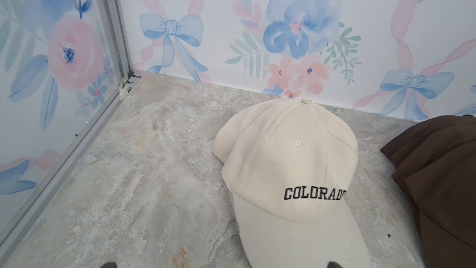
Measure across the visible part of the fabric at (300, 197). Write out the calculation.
Actual size ≈ 15.2 cm
Edge pixels: (236, 218), (350, 182)
Size in the image = √((350 - 236)² + (218 - 182)²) = 120 px
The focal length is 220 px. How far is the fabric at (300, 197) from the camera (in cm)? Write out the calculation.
Depth = focal length × actual size / size in the image = 220 × 15.2 / 120 = 27.9 cm
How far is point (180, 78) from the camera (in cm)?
52.3
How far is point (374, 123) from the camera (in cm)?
49.8
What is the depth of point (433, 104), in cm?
52.6
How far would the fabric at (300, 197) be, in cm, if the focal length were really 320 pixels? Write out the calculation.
Depth = focal length × actual size / size in the image = 320 × 15.2 / 120 = 40.5 cm
